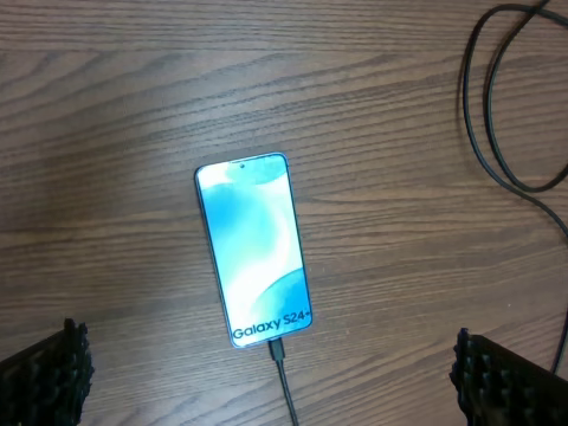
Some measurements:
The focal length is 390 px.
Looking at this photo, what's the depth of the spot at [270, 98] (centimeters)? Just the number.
31.3
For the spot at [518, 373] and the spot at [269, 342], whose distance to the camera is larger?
spot at [269, 342]
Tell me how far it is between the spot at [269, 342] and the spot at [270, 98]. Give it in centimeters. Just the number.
21.1
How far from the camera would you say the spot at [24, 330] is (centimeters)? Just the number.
28.4
